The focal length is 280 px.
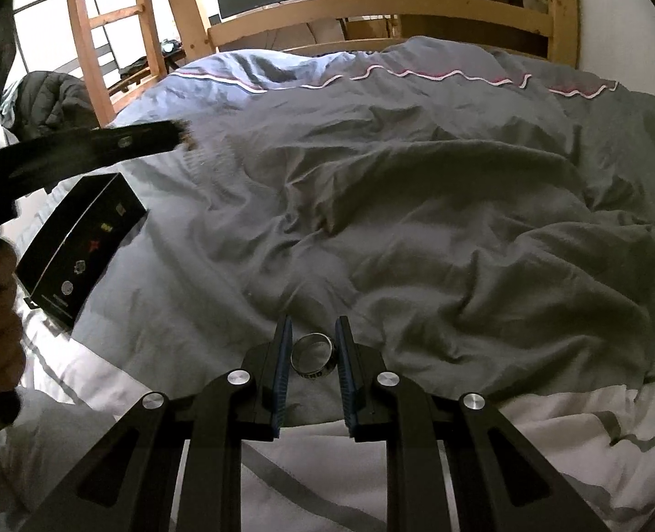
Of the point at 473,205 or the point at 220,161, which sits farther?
the point at 220,161

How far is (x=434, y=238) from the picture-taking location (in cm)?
18.9

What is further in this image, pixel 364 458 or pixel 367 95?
pixel 367 95

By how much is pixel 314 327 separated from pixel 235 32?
835 mm

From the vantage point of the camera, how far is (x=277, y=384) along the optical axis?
3.14 inches

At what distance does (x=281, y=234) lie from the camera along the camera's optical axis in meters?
0.216

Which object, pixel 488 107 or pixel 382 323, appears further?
pixel 488 107

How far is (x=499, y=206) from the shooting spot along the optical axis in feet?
0.646

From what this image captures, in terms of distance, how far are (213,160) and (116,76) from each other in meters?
2.610

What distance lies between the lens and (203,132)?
367 millimetres

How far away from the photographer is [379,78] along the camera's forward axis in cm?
33.4

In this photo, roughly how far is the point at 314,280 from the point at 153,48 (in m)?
0.915

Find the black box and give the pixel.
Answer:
[82,241]

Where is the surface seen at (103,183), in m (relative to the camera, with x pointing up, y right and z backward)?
(0.103, -0.283, -0.264)

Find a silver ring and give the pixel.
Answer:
[314, 355]

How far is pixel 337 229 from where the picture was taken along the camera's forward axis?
0.219m

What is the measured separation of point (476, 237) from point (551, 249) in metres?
0.060

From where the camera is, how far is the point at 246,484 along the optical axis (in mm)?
89

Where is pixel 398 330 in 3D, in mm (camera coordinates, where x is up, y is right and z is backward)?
(-39, 42, -163)
